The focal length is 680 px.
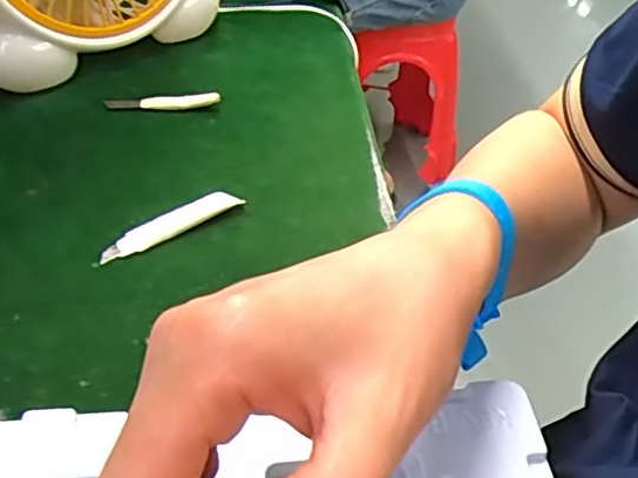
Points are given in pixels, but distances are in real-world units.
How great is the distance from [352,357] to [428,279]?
0.036 metres

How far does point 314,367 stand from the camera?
0.532 ft

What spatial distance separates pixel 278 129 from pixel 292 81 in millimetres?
71

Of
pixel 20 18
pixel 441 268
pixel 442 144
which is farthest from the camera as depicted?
pixel 442 144

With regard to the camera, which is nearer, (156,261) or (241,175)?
(156,261)

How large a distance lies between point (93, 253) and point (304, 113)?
0.668ft

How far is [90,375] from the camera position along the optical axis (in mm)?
339

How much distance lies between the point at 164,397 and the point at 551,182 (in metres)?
0.258

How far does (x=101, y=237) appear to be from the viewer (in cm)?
41.4

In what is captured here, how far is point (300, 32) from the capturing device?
62.6 cm

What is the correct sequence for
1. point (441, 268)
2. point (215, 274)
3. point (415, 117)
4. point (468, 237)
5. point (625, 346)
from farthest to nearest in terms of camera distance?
point (415, 117), point (215, 274), point (625, 346), point (468, 237), point (441, 268)

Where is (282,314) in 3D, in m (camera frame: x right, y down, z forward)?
(-0.009, 0.018, 0.163)

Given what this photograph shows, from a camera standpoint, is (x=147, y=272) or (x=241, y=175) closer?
(x=147, y=272)

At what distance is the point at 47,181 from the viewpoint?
1.495ft

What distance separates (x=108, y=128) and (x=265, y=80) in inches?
5.35

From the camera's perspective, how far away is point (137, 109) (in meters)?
0.521

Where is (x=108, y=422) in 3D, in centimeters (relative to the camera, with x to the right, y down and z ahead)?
(-8.8, 7.7, 28.8)

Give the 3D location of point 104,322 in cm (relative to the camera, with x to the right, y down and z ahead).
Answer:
(-11.4, 4.5, 36.6)

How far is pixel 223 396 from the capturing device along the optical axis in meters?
0.153

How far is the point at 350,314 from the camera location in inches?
6.74

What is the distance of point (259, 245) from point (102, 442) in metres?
0.161

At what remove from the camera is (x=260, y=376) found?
0.156 m

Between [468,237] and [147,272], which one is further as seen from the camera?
[147,272]
